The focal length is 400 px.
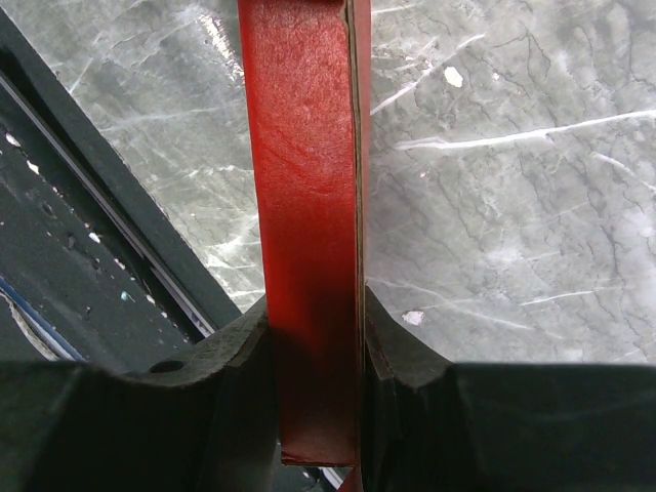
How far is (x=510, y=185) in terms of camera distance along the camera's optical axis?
16.4 cm

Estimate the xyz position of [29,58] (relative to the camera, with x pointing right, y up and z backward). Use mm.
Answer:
(-122, 74, -160)

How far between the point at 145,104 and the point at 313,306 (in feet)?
0.394

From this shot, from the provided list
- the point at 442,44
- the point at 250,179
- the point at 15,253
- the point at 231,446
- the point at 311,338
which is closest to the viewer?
the point at 231,446

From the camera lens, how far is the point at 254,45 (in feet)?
0.257

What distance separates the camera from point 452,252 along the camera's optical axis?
0.178 meters

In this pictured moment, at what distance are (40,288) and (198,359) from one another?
17.1 centimetres

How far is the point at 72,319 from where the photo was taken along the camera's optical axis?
20.6 cm

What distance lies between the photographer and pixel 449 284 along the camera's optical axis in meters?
0.184

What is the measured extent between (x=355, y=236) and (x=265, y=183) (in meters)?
0.023

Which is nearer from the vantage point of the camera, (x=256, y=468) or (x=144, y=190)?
(x=256, y=468)

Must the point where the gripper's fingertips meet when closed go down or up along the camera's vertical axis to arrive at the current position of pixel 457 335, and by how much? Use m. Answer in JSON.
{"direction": "down", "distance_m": 0.026}

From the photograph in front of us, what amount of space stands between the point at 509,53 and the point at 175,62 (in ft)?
0.412

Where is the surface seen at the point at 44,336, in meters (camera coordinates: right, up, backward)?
(-0.153, -0.049, -0.210)

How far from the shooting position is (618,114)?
15.0 centimetres

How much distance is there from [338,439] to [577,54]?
0.153 metres

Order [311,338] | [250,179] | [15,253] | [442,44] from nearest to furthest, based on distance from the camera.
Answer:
[311,338] < [442,44] < [250,179] < [15,253]

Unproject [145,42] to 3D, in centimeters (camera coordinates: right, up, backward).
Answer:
(-7.3, 7.7, -15.3)

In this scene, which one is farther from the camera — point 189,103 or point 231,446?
point 189,103

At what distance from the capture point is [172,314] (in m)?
0.204

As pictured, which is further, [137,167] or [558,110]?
[137,167]

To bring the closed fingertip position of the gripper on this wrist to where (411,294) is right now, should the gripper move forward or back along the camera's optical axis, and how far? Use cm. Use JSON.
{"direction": "forward", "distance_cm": 3.9}

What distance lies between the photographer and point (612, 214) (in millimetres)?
166

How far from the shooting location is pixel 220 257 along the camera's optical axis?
0.188 meters

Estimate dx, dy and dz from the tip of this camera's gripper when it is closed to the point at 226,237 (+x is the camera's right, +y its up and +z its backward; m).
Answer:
(-0.044, 0.021, -0.034)

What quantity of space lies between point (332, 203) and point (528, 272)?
12.7 centimetres

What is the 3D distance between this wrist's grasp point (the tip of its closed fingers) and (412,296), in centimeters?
5.7
